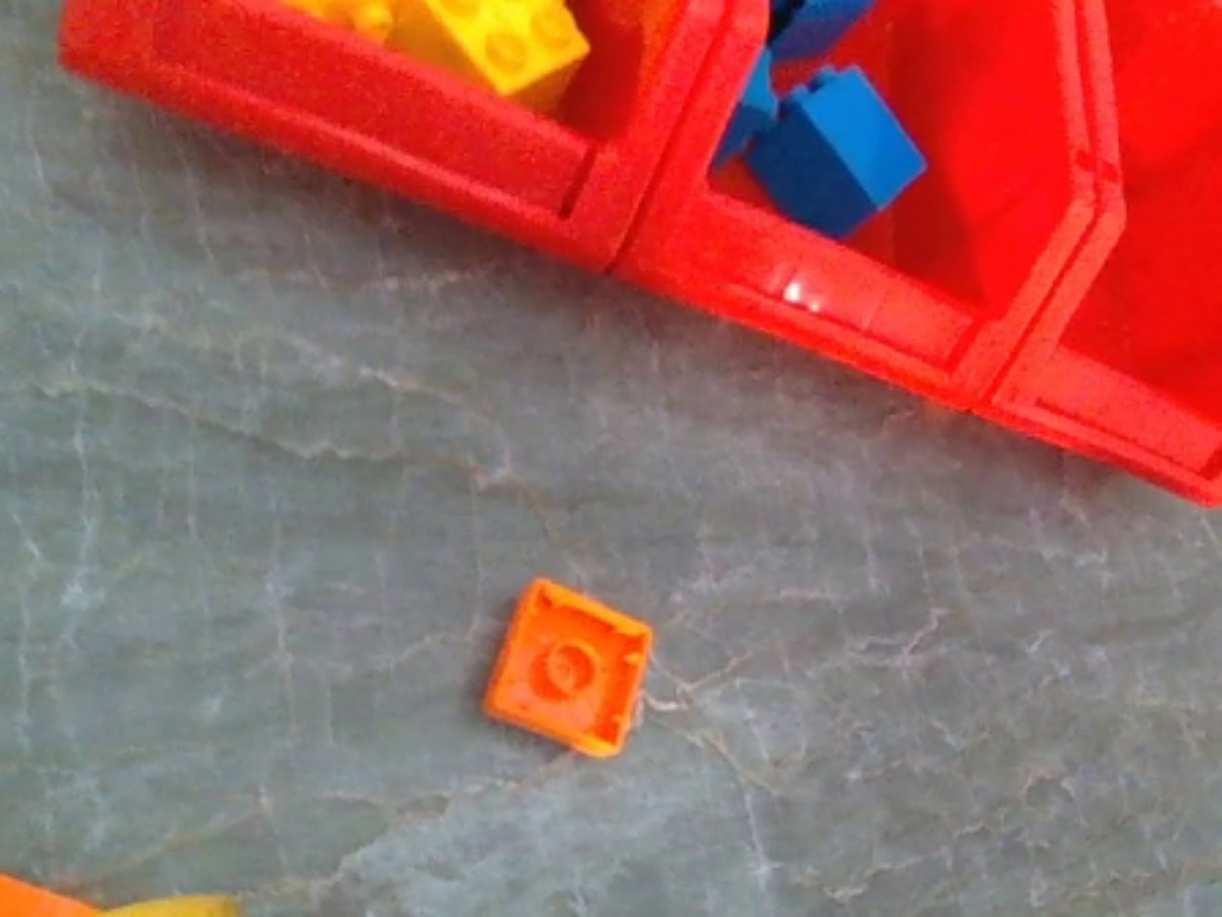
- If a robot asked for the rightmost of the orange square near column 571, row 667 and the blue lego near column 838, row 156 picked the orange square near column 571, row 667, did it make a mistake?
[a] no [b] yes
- b
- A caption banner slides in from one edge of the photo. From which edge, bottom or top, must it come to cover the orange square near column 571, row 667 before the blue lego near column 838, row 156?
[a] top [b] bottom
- b
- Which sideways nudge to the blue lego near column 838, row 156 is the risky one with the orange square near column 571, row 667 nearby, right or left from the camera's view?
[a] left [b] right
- a
